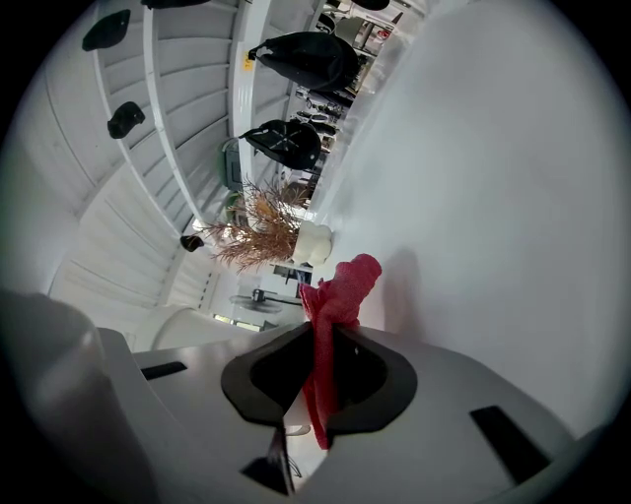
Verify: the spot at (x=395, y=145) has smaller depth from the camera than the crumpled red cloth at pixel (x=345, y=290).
Nope
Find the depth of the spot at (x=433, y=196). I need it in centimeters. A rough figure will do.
10 cm
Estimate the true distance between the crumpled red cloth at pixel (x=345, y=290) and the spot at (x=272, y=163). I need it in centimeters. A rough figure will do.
111 cm
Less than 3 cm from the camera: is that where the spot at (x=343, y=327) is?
Nope
